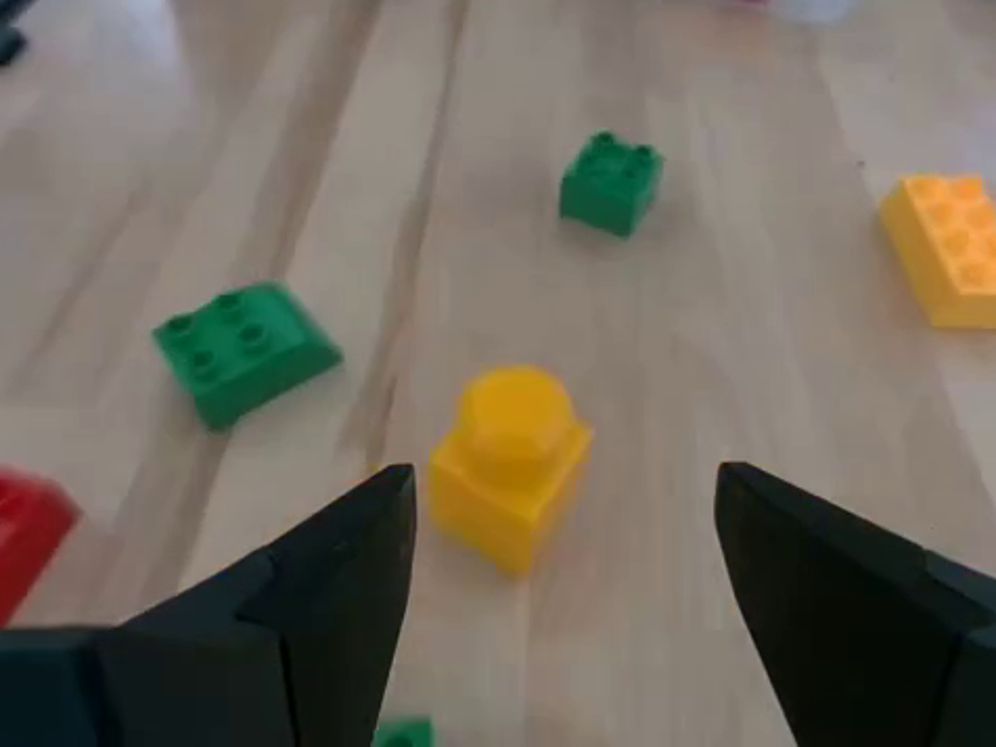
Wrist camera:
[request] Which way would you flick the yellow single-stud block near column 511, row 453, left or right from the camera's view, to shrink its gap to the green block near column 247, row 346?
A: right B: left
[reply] B
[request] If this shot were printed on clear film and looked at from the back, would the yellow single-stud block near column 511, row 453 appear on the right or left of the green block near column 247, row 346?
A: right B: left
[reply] B
